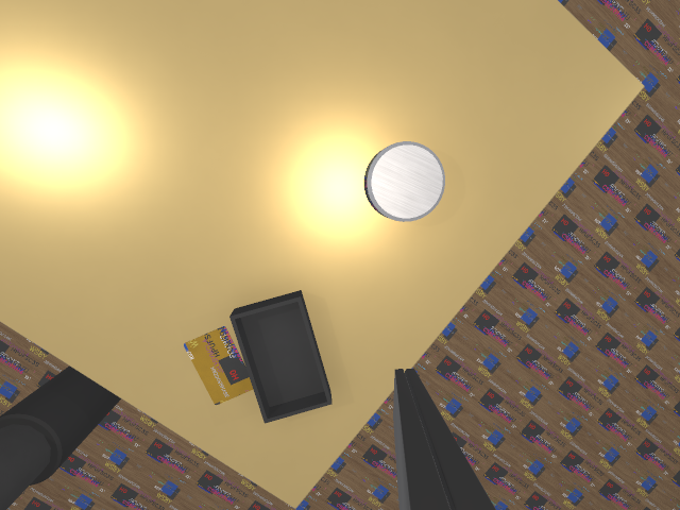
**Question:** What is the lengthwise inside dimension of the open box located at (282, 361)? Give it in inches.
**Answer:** 5

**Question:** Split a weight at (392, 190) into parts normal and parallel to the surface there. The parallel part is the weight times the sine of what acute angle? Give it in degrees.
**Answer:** 0

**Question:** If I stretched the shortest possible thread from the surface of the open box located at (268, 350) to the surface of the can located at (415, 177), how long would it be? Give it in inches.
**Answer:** 5

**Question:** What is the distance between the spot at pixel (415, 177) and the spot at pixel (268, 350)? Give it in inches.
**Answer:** 10

